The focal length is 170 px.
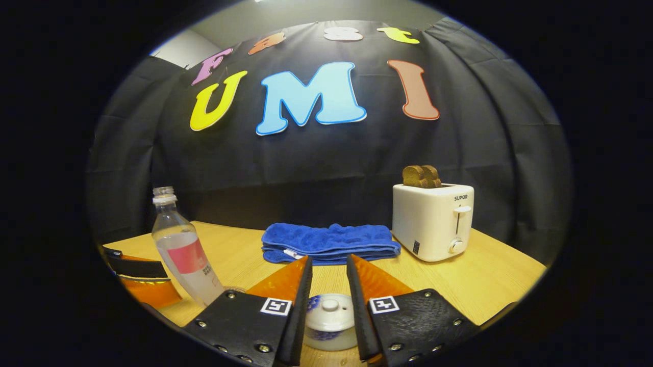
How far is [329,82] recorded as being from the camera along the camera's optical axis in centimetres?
42.7

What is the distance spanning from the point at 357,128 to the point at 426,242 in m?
0.370

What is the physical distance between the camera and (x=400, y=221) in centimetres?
35.9

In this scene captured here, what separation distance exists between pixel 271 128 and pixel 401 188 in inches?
16.33

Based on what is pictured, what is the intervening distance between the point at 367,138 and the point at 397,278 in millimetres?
393

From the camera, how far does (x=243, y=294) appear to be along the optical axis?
0.205 ft

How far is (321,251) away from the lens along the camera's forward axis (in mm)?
299

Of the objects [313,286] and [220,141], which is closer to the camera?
[313,286]

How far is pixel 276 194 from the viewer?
47.5 cm

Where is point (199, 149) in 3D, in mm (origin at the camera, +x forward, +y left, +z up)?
(482, 504, 172)

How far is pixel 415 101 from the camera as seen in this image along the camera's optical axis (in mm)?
416

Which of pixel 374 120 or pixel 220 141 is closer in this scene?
pixel 374 120

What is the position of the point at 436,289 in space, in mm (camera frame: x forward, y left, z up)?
(155, -163, -170)

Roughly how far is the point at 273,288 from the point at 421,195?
268 mm

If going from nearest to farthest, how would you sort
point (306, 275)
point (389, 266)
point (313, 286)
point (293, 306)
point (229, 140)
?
point (293, 306)
point (306, 275)
point (313, 286)
point (389, 266)
point (229, 140)

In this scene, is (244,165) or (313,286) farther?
(244,165)

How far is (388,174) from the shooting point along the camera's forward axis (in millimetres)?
442

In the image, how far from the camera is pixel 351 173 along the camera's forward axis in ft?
1.467

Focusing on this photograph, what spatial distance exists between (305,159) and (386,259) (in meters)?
0.354

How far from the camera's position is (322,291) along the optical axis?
0.195 m

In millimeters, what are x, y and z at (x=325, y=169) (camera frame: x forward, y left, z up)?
(451, 4, 57)

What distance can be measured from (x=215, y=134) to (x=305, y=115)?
351mm

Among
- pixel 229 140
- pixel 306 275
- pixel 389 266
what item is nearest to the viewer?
pixel 306 275
